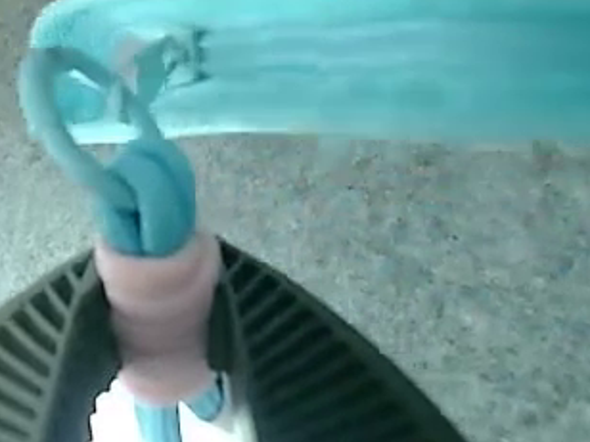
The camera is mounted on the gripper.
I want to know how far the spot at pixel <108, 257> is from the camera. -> 0.117 metres
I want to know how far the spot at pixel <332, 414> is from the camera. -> 0.095 metres
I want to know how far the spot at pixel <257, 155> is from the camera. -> 0.365 metres
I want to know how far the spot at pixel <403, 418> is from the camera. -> 0.094 metres
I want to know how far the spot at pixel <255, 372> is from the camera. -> 0.102 metres
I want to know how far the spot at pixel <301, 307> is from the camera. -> 0.113 metres
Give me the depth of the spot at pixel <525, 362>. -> 0.317 metres
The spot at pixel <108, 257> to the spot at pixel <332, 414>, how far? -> 0.040 metres
